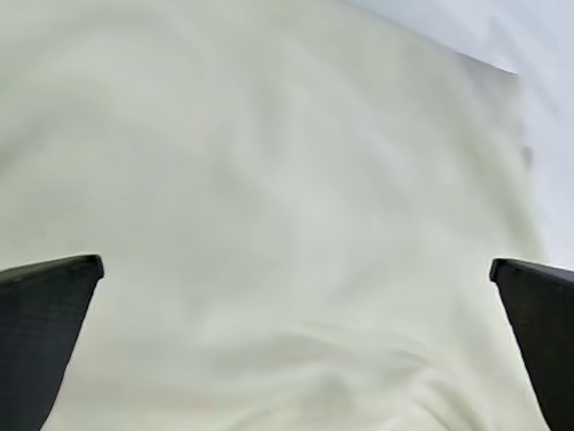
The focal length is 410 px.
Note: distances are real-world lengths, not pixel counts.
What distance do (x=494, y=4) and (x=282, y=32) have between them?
0.655 feet

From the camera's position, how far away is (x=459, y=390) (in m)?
0.200

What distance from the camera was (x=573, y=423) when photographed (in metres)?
0.067

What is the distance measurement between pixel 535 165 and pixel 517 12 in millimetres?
130

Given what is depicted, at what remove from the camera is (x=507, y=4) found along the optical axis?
32.0cm

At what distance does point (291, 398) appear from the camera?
16.3 cm

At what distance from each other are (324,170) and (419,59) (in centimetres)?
11.1

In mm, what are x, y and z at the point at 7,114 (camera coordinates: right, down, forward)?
(-96, -35, 146)

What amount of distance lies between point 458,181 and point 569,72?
0.641ft

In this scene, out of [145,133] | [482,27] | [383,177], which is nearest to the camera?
[145,133]

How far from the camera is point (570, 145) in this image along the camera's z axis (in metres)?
0.314

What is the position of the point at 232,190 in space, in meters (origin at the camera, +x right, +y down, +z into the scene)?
(-0.024, -0.010, 0.176)

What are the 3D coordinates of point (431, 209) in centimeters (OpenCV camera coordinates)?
(8.1, -0.3, 22.5)

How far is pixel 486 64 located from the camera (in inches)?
11.31

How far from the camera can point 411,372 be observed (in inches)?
7.54

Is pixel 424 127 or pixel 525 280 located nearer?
pixel 525 280

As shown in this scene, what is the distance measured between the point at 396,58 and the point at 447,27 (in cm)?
6.2

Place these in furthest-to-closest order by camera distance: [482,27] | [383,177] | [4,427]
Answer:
[482,27]
[383,177]
[4,427]

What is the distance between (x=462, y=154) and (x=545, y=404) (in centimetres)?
19.8

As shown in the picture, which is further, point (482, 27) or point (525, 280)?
point (482, 27)

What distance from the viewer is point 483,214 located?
0.244m

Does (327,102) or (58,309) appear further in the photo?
(327,102)

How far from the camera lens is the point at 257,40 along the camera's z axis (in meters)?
0.202
